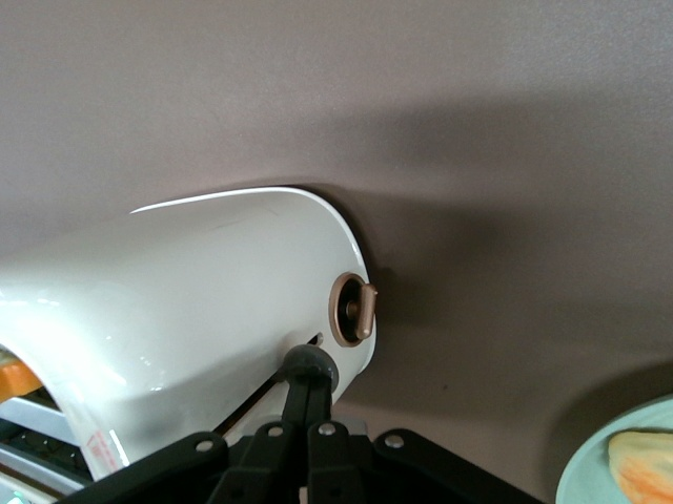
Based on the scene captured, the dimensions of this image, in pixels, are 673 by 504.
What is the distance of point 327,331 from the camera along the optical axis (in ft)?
0.676

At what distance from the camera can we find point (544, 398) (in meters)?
0.235

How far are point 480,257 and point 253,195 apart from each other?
0.448 feet

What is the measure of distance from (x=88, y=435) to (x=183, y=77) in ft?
0.767

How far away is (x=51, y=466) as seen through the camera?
20.5 cm

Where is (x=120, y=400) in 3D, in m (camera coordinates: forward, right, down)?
(0.130, -0.071, 0.048)

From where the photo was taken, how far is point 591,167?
0.186 meters

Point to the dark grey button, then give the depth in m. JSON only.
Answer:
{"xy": [308, 364], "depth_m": 0.157}

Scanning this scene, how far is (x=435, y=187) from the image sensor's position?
224mm

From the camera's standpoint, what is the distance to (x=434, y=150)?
0.217 m

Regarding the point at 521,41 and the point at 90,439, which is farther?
the point at 521,41

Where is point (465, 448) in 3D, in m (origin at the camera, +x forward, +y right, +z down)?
(0.273, 0.084, 0.133)

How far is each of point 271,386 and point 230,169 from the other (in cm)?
17.4

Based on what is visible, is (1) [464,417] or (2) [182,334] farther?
(1) [464,417]

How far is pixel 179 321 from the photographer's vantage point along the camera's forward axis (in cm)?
14.3

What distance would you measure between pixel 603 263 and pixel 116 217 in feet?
1.247

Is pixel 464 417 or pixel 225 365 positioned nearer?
pixel 225 365

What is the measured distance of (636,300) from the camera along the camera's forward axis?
19.6 centimetres

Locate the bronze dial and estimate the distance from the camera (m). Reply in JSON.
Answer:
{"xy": [353, 308], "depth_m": 0.222}
